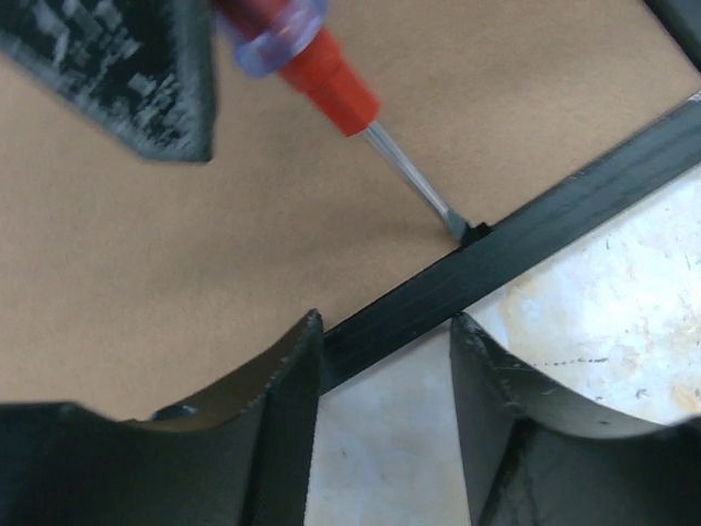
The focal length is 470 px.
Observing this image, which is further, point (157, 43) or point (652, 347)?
point (652, 347)

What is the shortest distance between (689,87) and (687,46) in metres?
0.012

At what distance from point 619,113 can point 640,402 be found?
8.5 cm

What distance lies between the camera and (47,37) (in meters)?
0.069

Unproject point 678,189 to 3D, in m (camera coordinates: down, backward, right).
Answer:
(-0.022, -0.130, 0.096)

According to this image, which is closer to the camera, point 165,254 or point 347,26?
point 347,26

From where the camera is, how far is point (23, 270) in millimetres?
207

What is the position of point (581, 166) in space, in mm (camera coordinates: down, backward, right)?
(-28, -131, 66)

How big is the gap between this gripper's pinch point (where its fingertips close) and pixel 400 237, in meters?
0.028

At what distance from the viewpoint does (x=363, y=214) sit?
0.507 ft

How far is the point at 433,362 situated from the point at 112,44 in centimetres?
12.2

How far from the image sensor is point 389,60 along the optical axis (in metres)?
0.153

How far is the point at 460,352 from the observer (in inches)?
4.63

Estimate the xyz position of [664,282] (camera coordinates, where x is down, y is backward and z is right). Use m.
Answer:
(0.006, -0.131, 0.092)

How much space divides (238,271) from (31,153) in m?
0.111

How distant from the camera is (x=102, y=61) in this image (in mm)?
72

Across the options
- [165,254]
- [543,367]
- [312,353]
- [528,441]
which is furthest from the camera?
[165,254]

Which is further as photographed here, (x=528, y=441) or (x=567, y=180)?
(x=567, y=180)

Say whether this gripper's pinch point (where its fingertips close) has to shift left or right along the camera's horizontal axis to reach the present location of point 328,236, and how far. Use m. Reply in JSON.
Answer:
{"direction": "left", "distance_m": 0.020}

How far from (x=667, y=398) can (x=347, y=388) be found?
0.100 metres

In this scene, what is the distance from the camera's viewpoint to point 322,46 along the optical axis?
0.083 meters

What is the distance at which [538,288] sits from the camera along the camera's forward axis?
14.4 cm

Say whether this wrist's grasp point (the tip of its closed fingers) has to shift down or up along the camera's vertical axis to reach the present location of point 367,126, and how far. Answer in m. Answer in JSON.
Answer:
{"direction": "up", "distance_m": 0.047}

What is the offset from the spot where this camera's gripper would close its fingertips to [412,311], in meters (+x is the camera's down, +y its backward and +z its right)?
(-0.004, 0.000, 0.007)

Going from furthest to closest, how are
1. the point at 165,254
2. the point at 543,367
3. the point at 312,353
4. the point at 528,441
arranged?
the point at 165,254, the point at 543,367, the point at 312,353, the point at 528,441

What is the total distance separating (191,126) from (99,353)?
14.5cm

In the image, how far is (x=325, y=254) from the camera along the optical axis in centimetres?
15.9
